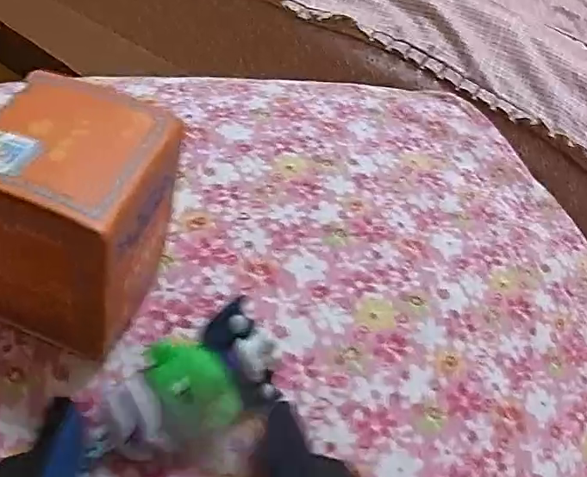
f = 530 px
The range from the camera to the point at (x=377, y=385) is 14 cm.
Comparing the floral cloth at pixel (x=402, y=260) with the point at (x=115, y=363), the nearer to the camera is the point at (x=115, y=363).
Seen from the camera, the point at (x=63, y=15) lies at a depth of 88 cm.
